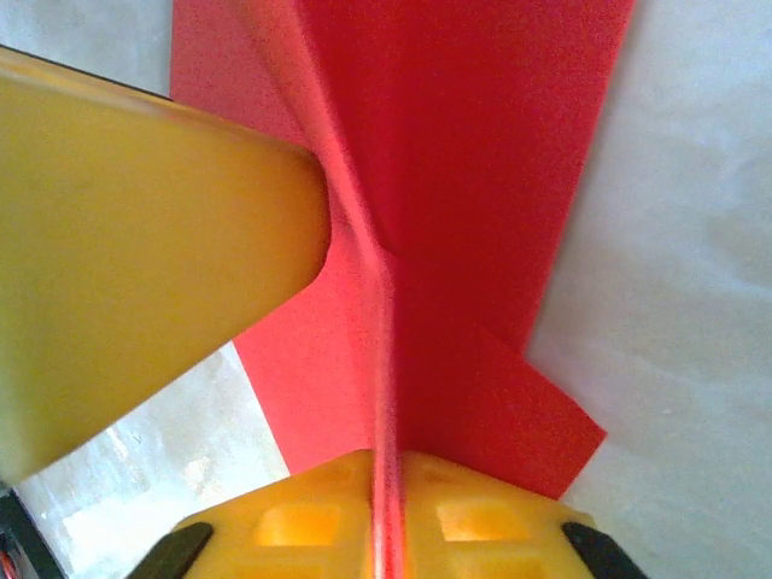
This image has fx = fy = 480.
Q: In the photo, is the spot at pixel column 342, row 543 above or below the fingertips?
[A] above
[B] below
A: B
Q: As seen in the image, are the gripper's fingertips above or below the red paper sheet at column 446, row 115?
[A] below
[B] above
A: A
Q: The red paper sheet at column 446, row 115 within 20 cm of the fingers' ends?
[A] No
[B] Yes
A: B
